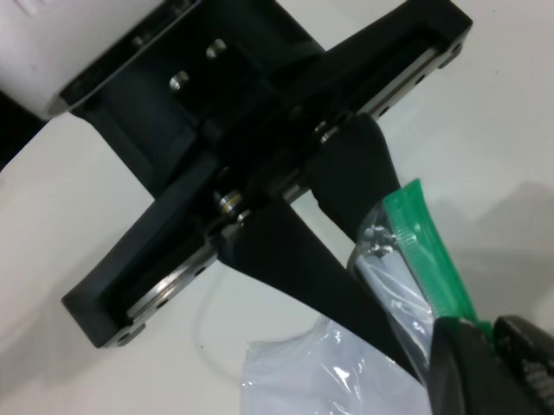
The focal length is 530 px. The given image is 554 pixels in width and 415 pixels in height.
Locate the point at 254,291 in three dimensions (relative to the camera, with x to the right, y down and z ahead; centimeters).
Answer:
(-1.2, 5.2, 34.4)

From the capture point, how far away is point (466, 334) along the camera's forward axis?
103 mm

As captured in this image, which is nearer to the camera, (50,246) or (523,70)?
(523,70)

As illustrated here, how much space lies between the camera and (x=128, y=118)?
0.139m

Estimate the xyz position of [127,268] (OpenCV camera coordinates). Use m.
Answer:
(-0.037, 0.015, 0.136)

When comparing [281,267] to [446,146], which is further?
[446,146]

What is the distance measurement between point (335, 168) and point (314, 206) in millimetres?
205

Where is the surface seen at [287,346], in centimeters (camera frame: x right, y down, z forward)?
(0.9, 7.9, 30.8)

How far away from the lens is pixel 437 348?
0.355ft

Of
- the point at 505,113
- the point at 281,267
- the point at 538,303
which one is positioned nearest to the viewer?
the point at 281,267

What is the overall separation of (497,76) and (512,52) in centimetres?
1.8

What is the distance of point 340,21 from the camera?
0.431 m

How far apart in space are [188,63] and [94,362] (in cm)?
33.1

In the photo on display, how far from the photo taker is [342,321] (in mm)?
138

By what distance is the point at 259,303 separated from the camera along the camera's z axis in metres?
0.337

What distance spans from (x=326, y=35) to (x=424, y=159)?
0.169 meters

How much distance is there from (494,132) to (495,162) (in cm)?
2.0

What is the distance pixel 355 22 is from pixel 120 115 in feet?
1.061

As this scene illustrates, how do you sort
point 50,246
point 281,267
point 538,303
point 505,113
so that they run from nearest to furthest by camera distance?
1. point 281,267
2. point 538,303
3. point 505,113
4. point 50,246

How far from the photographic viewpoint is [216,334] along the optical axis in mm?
346

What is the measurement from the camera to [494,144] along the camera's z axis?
0.965 feet

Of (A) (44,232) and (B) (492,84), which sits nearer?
(B) (492,84)

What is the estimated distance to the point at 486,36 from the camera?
335mm
